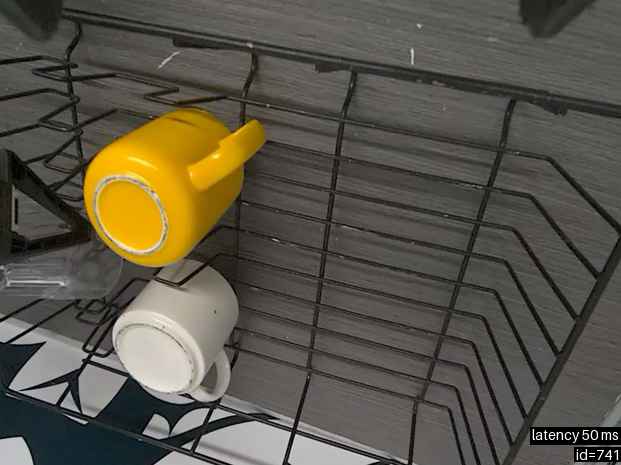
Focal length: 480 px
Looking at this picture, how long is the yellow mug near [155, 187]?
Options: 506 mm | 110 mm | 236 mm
110 mm
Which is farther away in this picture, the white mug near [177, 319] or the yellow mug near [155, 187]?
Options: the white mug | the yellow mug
the white mug
